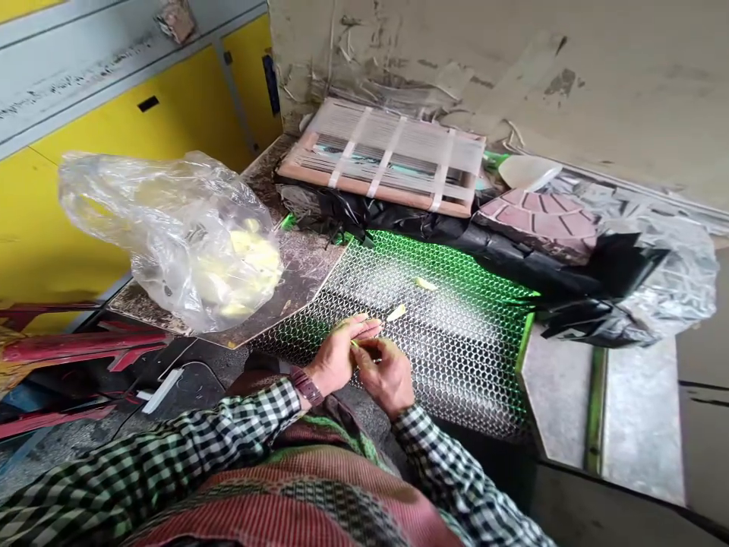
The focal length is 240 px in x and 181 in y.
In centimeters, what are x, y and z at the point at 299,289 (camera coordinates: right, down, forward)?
(-12.8, 4.0, 45.2)

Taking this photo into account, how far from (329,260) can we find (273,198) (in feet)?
0.690

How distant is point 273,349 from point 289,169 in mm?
403

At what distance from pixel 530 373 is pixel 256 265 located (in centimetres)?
56.5

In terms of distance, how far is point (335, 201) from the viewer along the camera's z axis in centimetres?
38.5

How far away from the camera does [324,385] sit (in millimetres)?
300

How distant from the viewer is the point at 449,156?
16.46 inches

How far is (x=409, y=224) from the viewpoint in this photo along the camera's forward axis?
394 millimetres

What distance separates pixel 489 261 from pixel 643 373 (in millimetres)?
442

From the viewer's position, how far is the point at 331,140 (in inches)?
16.20

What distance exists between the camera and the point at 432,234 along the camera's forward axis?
1.286ft

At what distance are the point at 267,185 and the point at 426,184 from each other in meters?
0.334

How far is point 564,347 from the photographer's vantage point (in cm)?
51.3

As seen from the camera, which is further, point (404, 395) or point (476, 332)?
point (476, 332)

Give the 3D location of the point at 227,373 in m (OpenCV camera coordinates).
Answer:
(-0.661, 0.637, 1.070)

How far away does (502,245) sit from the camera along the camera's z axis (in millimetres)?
407

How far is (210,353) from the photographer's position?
1.104 m

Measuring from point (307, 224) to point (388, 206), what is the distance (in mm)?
161

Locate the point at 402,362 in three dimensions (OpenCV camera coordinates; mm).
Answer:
(53, 171, 347)
